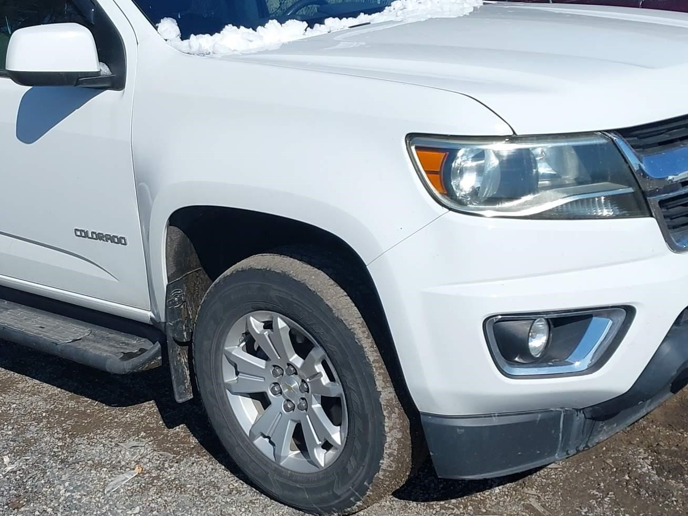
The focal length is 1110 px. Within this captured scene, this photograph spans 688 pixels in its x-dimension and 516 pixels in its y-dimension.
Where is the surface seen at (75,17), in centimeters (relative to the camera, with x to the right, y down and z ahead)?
(-100, -89, 405)

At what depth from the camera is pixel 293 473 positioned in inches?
141

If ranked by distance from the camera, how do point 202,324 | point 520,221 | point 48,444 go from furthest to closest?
point 48,444 → point 202,324 → point 520,221

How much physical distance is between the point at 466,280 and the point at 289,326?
71 centimetres

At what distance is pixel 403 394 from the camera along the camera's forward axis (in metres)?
3.32

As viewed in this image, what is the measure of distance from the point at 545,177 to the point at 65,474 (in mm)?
2216

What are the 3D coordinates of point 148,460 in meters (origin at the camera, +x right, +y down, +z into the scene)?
(-0.75, 0.78, 4.19)

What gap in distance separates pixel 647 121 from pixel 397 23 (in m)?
1.32

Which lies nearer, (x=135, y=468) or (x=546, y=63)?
(x=546, y=63)

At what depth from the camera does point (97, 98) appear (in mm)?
3824

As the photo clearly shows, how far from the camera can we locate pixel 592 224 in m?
3.00

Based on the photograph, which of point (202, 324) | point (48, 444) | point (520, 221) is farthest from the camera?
point (48, 444)

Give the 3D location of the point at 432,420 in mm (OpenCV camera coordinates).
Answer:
(247, 459, 3144)

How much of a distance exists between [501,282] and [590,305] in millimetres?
244

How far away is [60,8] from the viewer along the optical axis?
4106 mm

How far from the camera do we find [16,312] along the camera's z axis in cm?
456

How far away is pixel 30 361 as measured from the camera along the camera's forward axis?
17.6ft

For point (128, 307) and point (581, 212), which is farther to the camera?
point (128, 307)

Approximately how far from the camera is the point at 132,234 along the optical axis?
384 centimetres

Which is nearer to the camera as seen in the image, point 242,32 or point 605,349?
point 605,349

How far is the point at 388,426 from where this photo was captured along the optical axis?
3264 millimetres

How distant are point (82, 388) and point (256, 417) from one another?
159 cm

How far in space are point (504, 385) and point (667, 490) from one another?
100 centimetres
